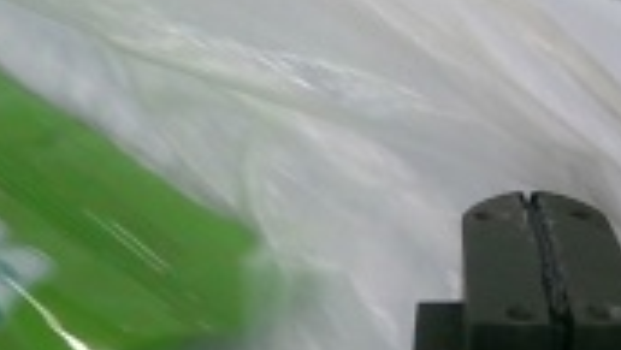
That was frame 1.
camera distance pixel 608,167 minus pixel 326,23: -0.033 m.
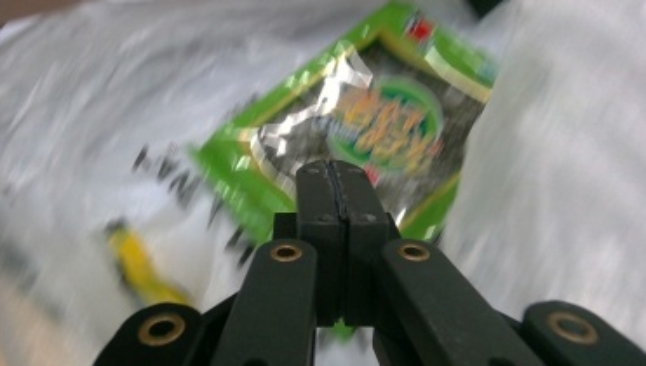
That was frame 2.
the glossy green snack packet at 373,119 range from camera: 0.176 m.
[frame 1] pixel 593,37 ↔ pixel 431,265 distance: 0.055 m.
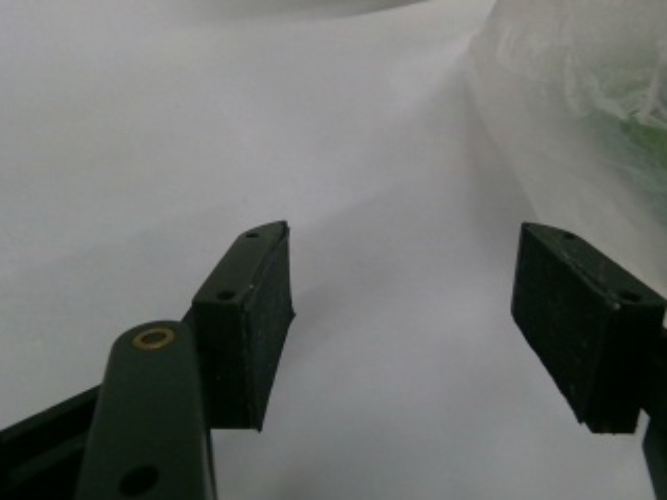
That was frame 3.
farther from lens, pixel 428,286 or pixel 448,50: Pixel 448,50.
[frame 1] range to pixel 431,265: 0.100 m.
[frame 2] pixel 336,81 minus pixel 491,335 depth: 0.137 m.
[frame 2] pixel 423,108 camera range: 0.174 m.
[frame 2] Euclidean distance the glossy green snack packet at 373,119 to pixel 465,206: 0.056 m.
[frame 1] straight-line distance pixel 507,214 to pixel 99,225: 0.062 m.
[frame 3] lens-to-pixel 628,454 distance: 0.150 m.
